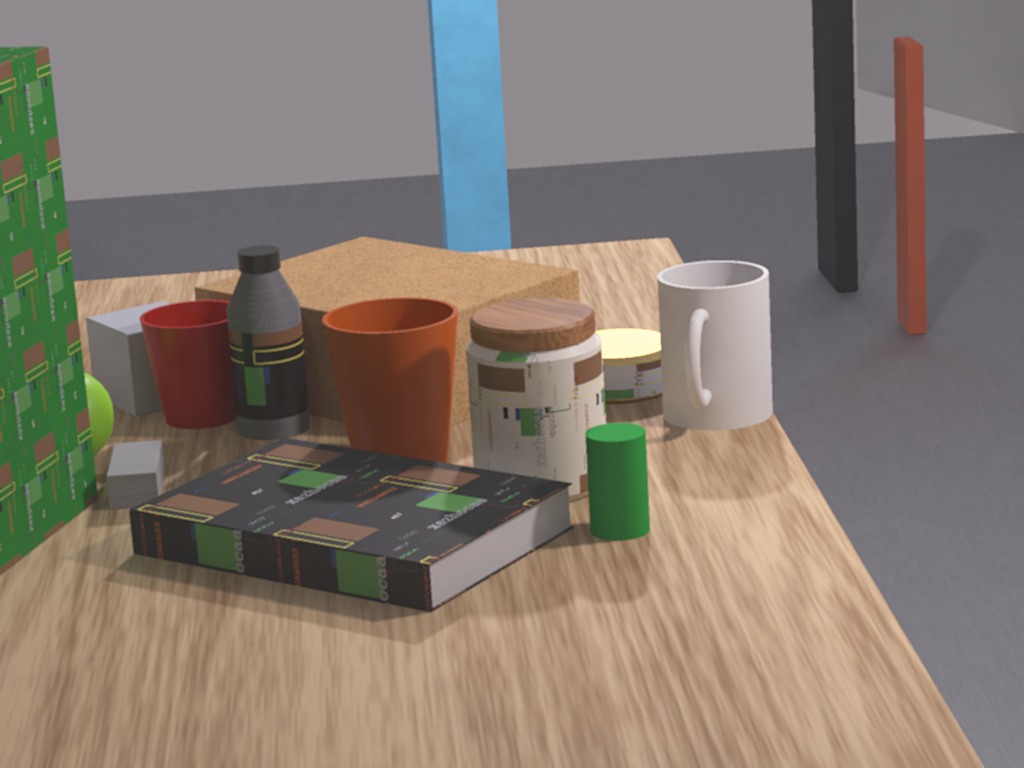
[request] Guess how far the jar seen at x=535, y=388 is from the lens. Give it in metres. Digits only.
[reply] 1.6
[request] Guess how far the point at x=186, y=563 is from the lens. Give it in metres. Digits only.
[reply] 1.6
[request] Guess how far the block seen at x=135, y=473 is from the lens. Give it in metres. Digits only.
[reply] 1.7
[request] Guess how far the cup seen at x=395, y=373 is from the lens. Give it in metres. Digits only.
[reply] 1.7
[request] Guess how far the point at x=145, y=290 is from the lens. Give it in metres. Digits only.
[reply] 2.2
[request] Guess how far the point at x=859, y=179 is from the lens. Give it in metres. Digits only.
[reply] 6.0
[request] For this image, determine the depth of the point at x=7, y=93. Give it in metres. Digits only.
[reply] 1.6
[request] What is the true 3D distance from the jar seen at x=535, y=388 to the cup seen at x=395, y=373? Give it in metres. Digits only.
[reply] 0.1
